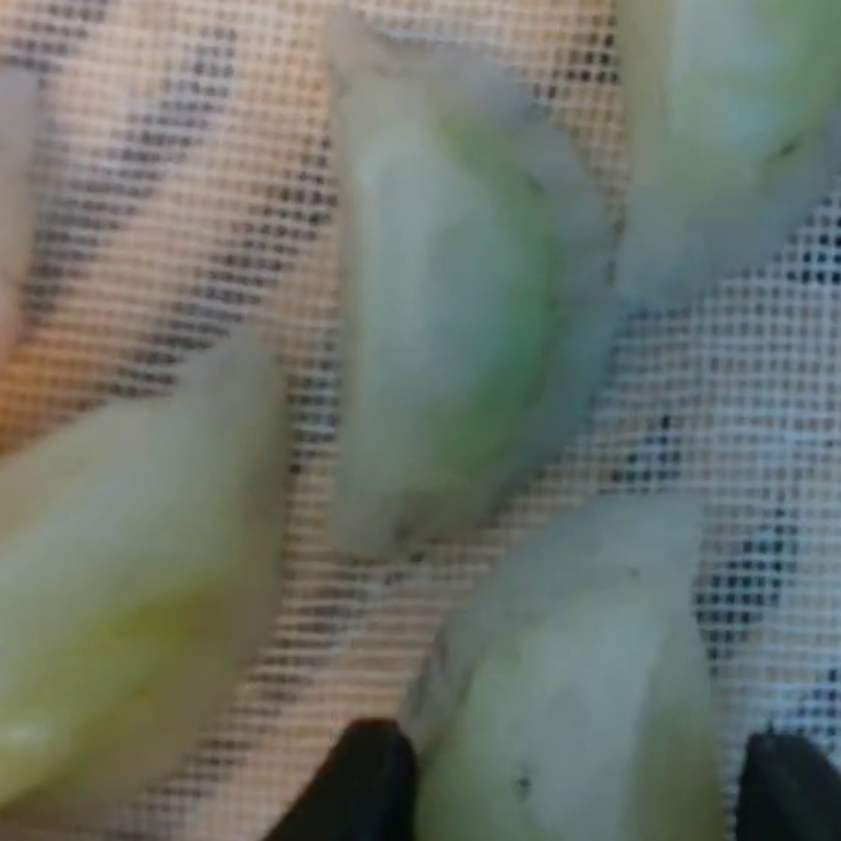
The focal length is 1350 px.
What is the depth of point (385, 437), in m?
0.112
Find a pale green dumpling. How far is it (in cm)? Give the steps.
Pixel: (567, 644)
Edges: (417, 775), (719, 751)
Size in the image = √((719 - 417)² + (775 - 751)²) = 303 px
Actual size ≈ 2.4 cm
Distance = focal length · actual size / size in the image = 1350 · 2.4 / 303 = 10.7 cm
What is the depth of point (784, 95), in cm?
11.1
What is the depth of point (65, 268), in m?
0.120
